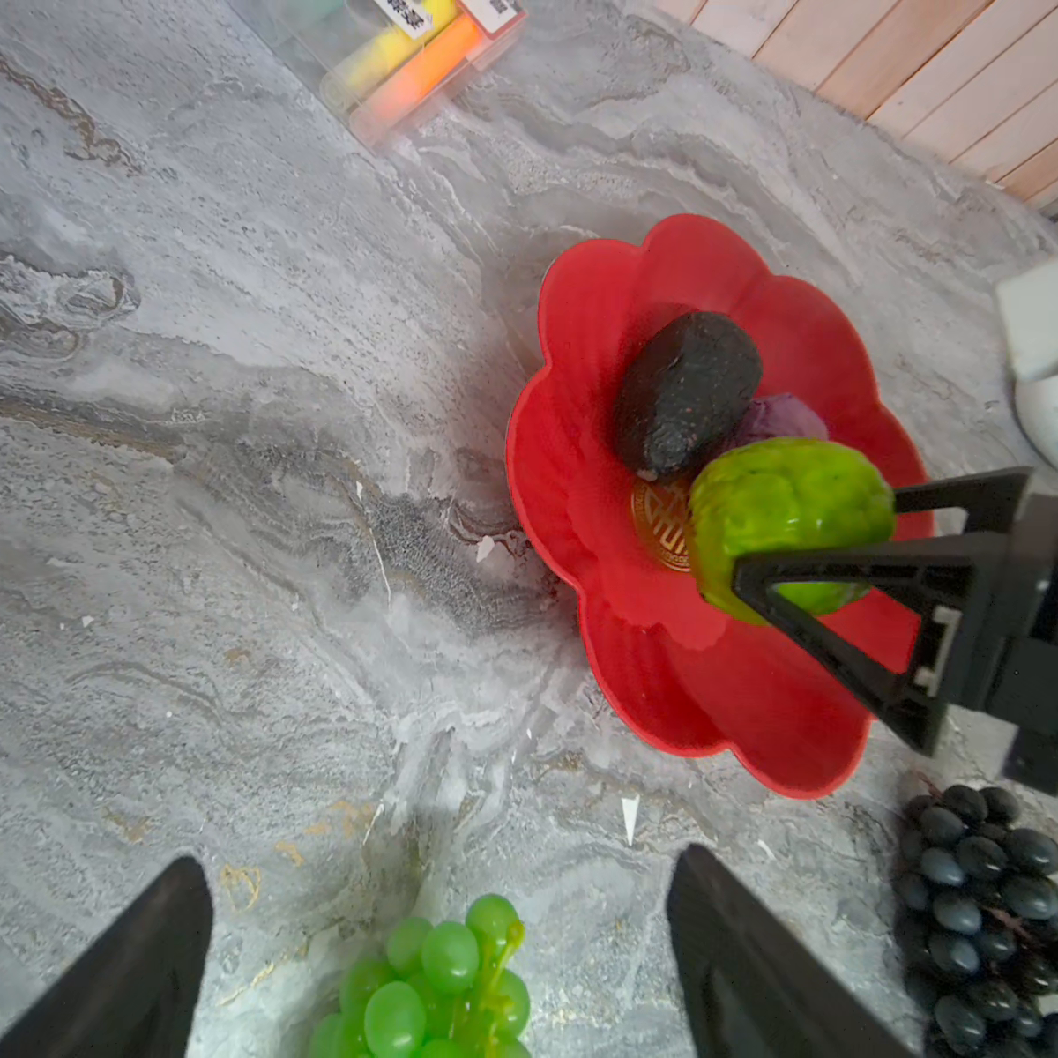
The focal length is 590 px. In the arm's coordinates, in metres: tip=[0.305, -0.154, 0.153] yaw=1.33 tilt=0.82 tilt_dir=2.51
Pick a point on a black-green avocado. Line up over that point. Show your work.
Black-green avocado: at (686, 389)
Going straight down, the gripper lands at: (302, 788)
Error right in the image ≈ 0.150 m
Error up in the image ≈ 0.153 m
Image right, in the arm's axes = (cos(yaw), sin(yaw)) = (cos(1.33), sin(1.33)) = (0.238, 0.971)
Image up, in the arm's axes = (-sin(yaw), cos(yaw)) = (-0.971, 0.238)
Move = error right * image right + error up * image up = 0.150 * (0.238, 0.971) + 0.153 * (-0.971, 0.238) = (-0.113, 0.182) m
Target = tip + move = (0.305, -0.154) + (-0.113, 0.182) = (0.192, 0.028) m
Length of the move = sqrt((-0.113)^2 + 0.182^2) = 0.214 m
Lined up to begin with (within 0.02 m)? 0.214 >= 0.02, so no
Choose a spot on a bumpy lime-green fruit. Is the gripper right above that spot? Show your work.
Bumpy lime-green fruit: at (792, 523)
Going straight down, the gripper lands at: (302, 788)
Error right in the image ≈ 0.150 m
Error up in the image ≈ 0.084 m
Image right, in the arm's axes = (cos(yaw), sin(yaw)) = (cos(1.33), sin(1.33)) = (0.238, 0.971)
Image up, in the arm's axes = (-sin(yaw), cos(yaw)) = (-0.971, 0.238)
Move = error right * image right + error up * image up = 0.150 * (0.238, 0.971) + 0.084 * (-0.971, 0.238) = (-0.046, 0.166) m
Target = tip + move = (0.305, -0.154) + (-0.046, 0.166) = (0.259, 0.012) m
Length of the move = sqrt((-0.046)^2 + 0.166^2) = 0.172 m
Lined up (within 0.02 m)? 0.172 >= 0.02, so no
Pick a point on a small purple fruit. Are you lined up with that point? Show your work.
Small purple fruit: at (786, 421)
Going straight down, the gripper lands at: (302, 788)
Error right in the image ≈ 0.208 m
Error up in the image ≈ 0.148 m
Image right, in the arm's axes = (cos(yaw), sin(yaw)) = (cos(1.33), sin(1.33)) = (0.238, 0.971)
Image up, in the arm's axes = (-sin(yaw), cos(yaw)) = (-0.971, 0.238)
Move = error right * image right + error up * image up = 0.208 * (0.238, 0.971) + 0.148 * (-0.971, 0.238) = (-0.094, 0.237) m
Target = tip + move = (0.305, -0.154) + (-0.094, 0.237) = (0.211, 0.083) m
Length of the move = sqrt((-0.094)^2 + 0.237^2) = 0.255 m
Lined up (within 0.02 m)? 0.255 >= 0.02, so no
